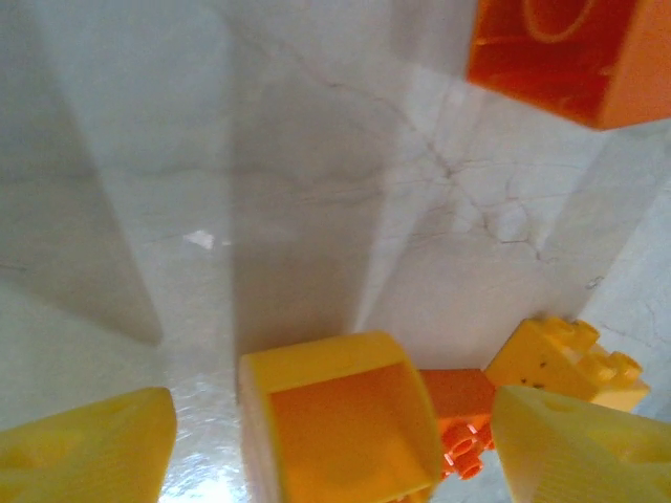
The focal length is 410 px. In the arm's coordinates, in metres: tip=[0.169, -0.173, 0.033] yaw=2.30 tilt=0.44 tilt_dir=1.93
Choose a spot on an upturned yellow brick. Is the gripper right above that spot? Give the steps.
Upturned yellow brick: pixel (336, 429)
Where the gripper would land: (333, 408)
Offset right in the picture ≈ -0.003 m
Offset up in the picture ≈ 0.008 m (as if seen from straight overhead; perspective puts the point's pixel below the landing spot)
Picture right, in the arm's axes = (cos(yaw), sin(yaw)) = (cos(2.30), sin(2.30)) = (-0.666, 0.746)
Picture up, in the arm's axes = (-sin(yaw), cos(yaw)) = (-0.746, -0.666)
Move = offset right × picture right + offset up × picture up = -0.003 × (-0.666, 0.746) + 0.008 × (-0.746, -0.666) = (-0.004, -0.008) m
Target = tip + move = (0.169, -0.173) + (-0.004, -0.008) = (0.165, -0.181) m
Distance to move = √((-0.004)² + (-0.008)²) = 0.009 m
Lined up (within 0.02 m)? 0.009 < 0.02, so yes
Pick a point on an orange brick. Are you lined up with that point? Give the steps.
Orange brick: pixel (556, 52)
Where the gripper would land: (333, 408)
Offset right in the picture ≈ 0.037 m
Offset up in the picture ≈ 0.071 m
Picture right, in the arm's axes = (cos(yaw), sin(yaw)) = (cos(2.30), sin(2.30)) = (-0.666, 0.746)
Picture up, in the arm's axes = (-sin(yaw), cos(yaw)) = (-0.746, -0.666)
Move = offset right × picture right + offset up × picture up = 0.037 × (-0.666, 0.746) + 0.071 × (-0.746, -0.666) = (-0.078, -0.020) m
Target = tip + move = (0.169, -0.173) + (-0.078, -0.020) = (0.091, -0.193) m
Distance to move = √((-0.078)² + (-0.020)²) = 0.081 m
Lined up (within 0.02 m)? 0.081 ≥ 0.02, so no
